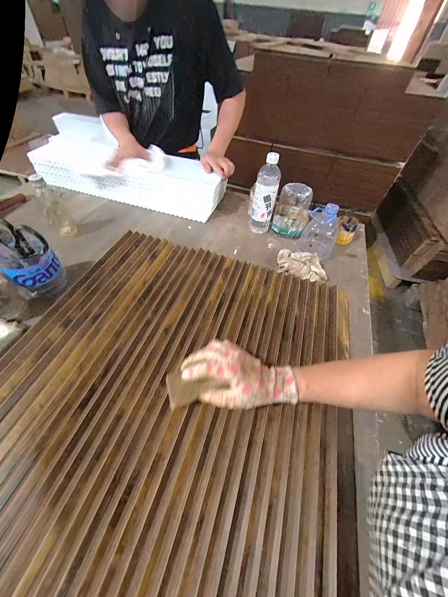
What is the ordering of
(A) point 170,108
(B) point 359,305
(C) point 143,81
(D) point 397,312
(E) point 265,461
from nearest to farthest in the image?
1. (E) point 265,461
2. (B) point 359,305
3. (C) point 143,81
4. (A) point 170,108
5. (D) point 397,312

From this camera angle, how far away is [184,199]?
778 millimetres

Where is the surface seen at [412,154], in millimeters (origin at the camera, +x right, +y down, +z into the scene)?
(1334, -1021, 1643)

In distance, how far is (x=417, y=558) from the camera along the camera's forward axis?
0.17m

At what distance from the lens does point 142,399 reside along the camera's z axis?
0.37 metres

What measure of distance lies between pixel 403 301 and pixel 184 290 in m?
2.00

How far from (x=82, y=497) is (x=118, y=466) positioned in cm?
4.9

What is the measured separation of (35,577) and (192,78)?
1209 mm

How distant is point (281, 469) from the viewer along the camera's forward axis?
0.33 m

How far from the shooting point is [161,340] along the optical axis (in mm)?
442

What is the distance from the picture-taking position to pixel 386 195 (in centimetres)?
183.7

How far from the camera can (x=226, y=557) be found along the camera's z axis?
0.888 feet

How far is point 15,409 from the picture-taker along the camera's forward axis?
1.167ft

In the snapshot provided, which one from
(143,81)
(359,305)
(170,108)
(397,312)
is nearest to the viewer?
(359,305)

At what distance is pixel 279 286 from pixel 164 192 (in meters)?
0.52

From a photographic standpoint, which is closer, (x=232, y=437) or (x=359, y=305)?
(x=232, y=437)

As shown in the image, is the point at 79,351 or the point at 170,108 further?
the point at 170,108

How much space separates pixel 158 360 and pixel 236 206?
26.64 inches

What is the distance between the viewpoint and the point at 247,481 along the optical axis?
31.6 centimetres

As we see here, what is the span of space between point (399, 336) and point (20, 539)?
1982mm

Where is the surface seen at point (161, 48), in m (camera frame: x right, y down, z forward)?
(-0.184, -0.738, 0.686)

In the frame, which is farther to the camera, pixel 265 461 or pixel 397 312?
pixel 397 312

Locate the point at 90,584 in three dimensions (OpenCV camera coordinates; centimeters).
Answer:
(-14.4, 30.7, 25.0)
